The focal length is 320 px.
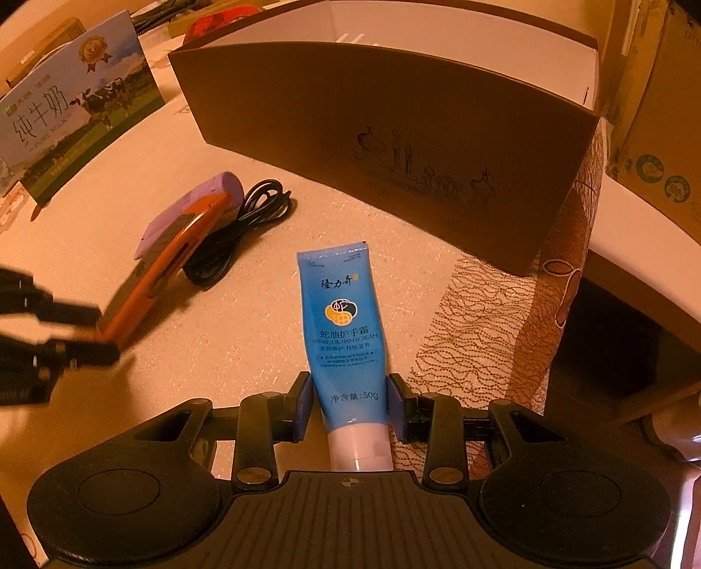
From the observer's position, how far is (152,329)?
0.658 ft

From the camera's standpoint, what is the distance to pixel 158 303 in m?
0.211

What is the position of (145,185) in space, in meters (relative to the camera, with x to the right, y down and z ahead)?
(-0.220, -0.128, 0.289)

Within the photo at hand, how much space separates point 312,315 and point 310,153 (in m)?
0.134

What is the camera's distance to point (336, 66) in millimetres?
141

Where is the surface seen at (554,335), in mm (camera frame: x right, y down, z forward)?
(128, 20, 173)

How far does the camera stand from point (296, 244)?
220 mm

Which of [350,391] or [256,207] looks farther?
[256,207]

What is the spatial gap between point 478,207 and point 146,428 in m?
0.179

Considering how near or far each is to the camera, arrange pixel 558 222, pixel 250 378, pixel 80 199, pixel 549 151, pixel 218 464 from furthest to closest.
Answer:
pixel 80 199
pixel 558 222
pixel 250 378
pixel 218 464
pixel 549 151

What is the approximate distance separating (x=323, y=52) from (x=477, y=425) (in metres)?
0.183

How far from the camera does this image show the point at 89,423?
0.169 metres

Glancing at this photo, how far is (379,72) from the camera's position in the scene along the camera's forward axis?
0.428ft

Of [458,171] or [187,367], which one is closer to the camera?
[458,171]

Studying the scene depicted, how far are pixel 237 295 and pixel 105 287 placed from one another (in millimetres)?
139

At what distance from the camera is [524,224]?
0.499ft

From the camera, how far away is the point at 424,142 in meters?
0.152

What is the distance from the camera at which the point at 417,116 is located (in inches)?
5.56

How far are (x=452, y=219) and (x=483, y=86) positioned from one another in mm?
91

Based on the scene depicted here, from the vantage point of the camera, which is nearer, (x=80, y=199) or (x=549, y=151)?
(x=549, y=151)

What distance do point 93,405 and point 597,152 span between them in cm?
50.8

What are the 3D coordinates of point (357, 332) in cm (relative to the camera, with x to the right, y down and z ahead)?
(0.4, 1.3, 15.0)

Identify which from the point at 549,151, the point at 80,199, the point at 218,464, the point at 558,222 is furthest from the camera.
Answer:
the point at 80,199
